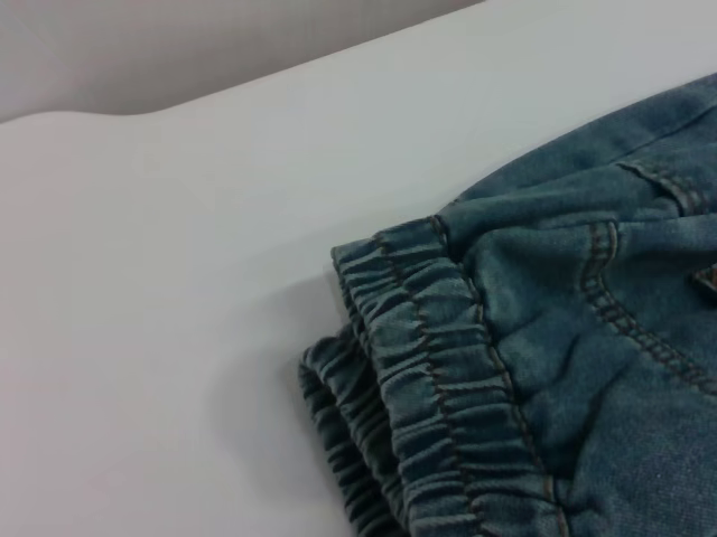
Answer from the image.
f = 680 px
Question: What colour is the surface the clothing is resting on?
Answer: White

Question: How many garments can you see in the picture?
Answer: There is one garment in view.

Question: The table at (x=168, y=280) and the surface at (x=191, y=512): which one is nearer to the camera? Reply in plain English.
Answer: The surface at (x=191, y=512) is the nearer one.

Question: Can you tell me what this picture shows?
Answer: A blue denim garment with a gathered elastic waistband lies on a smooth white surface.

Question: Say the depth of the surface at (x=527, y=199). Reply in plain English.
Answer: I'd say 25.4 centimetres.

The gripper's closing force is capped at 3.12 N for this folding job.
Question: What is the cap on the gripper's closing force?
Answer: 3.12 N

